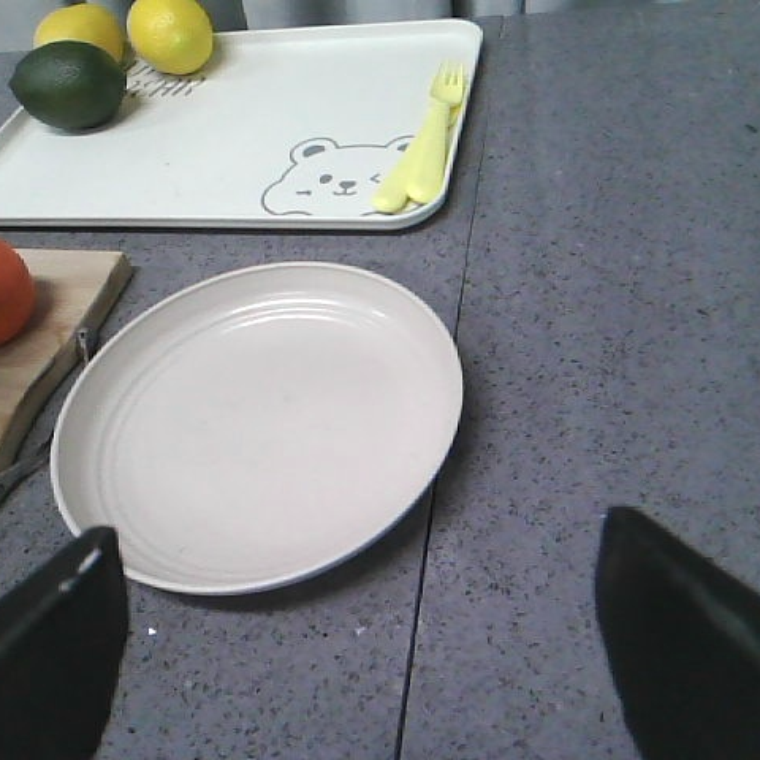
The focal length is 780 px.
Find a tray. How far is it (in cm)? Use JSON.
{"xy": [230, 143], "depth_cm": 58.6}
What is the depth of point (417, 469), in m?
0.343
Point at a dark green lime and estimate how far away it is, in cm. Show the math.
Position in the image: (68, 83)
Opposite edges: (48, 124), (88, 45)
Size in the image = √((88 − 48)² + (124 − 45)²) = 89 px
Physical size ≈ 6.8 cm
Depth = focal length × physical size / size in the image = 780 × 6.8 / 89 = 59.6 cm
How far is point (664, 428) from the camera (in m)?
0.355
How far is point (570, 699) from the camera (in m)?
0.282
